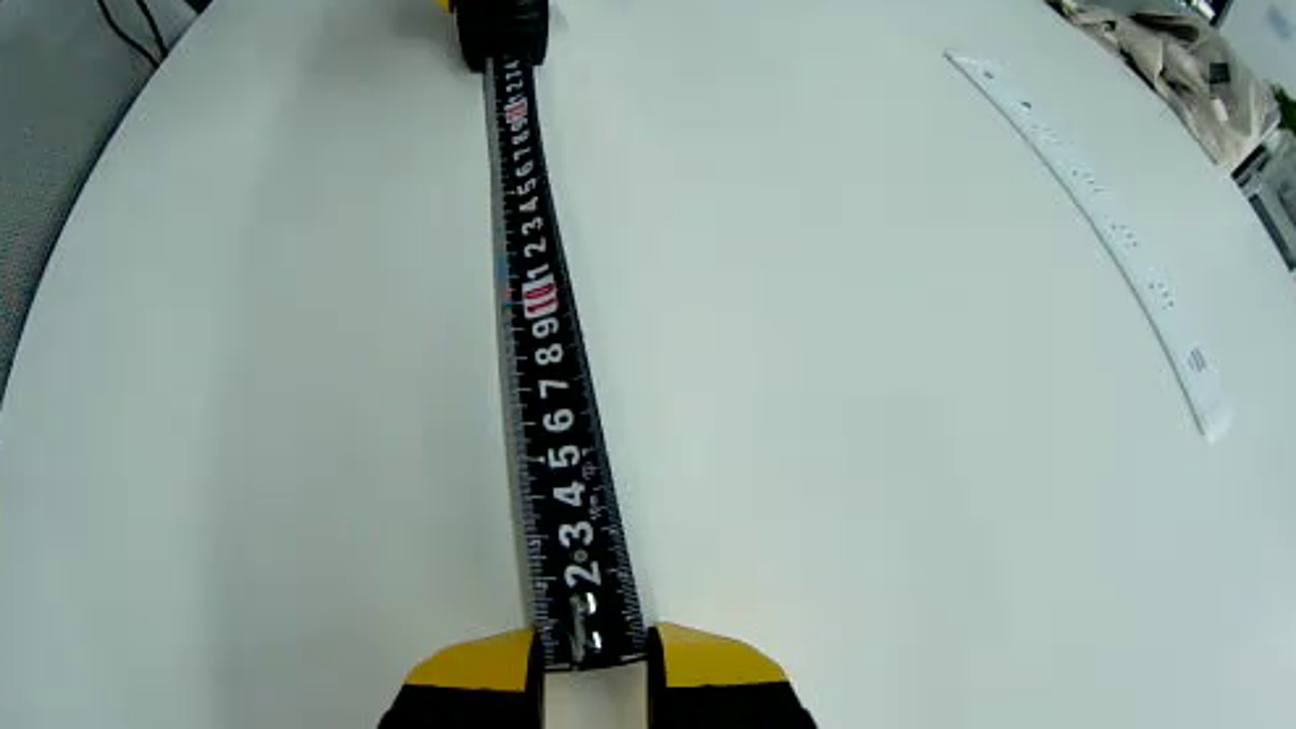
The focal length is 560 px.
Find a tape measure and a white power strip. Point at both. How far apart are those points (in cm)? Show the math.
Tape measure: pixel (586, 614), depth ≈ 11.6 cm
White power strip: pixel (1019, 114), depth ≈ 25.5 cm
Difference across the image ≈ 35.2 cm
Depth difference = 25.5 - 11.6 = 13.9 cm
Straight-line distance = √(difference across the image² + depth difference²) = √(35.2² + 13.9²) = 37.8 cm
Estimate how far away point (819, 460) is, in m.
0.15
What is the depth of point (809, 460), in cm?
14.9
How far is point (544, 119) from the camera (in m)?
0.22
